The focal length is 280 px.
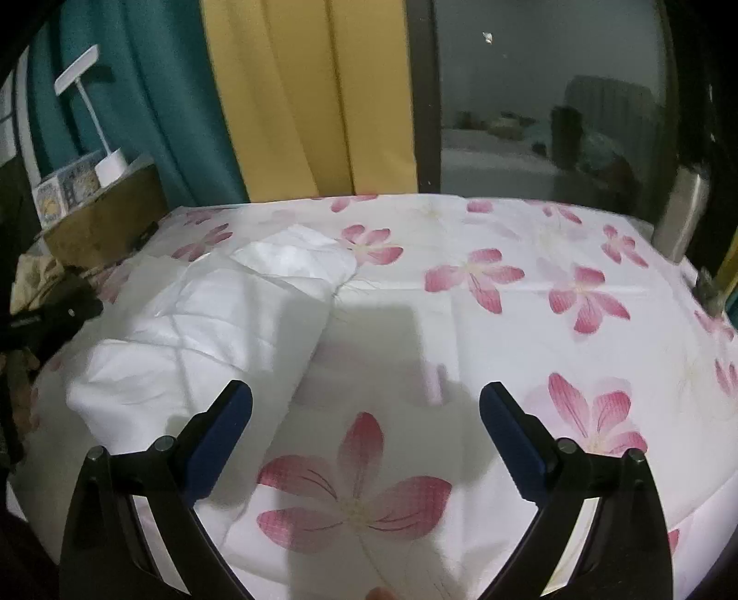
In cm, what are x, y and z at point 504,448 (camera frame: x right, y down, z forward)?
(4.7, 5.0, 8.1)

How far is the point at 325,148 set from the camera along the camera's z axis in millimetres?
380

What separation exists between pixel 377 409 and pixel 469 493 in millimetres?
77

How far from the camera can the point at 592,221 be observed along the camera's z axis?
32.0cm

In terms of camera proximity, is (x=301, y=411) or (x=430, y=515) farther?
(x=301, y=411)

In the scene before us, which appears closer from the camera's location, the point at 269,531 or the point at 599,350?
the point at 269,531

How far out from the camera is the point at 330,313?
9.36 inches

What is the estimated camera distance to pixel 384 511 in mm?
122

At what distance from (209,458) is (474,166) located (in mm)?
603

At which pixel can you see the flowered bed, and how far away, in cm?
[576, 295], 21.9 cm

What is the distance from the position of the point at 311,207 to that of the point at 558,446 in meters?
0.42

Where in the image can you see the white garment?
[199, 333]

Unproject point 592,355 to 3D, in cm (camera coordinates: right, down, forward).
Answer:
(17.8, 4.0, 17.0)

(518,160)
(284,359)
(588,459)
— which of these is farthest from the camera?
(518,160)

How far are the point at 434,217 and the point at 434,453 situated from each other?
290 millimetres

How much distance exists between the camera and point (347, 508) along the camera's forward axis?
0.12m

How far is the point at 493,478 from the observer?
126 millimetres

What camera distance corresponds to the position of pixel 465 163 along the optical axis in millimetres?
497

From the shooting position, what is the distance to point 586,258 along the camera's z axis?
25.9cm

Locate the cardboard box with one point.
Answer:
(110, 221)
